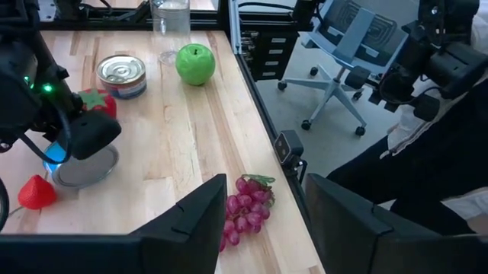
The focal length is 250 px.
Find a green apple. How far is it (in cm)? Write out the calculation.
Location: (195, 60)
Edge pixels: (195, 43), (195, 84)
Size in the image = 84 − 43 = 41 px
Actual size ≈ 8.1 cm
Depth = focal length × actual size ÷ size in the image = 250 × 8.1 ÷ 41 = 49.4 cm
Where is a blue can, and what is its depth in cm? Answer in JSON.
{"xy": [78, 173], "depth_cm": 36.1}
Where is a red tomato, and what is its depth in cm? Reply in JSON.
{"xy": [97, 98], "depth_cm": 39.2}
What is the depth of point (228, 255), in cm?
33.9
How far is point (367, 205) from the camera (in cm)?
7.4
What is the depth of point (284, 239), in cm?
36.5
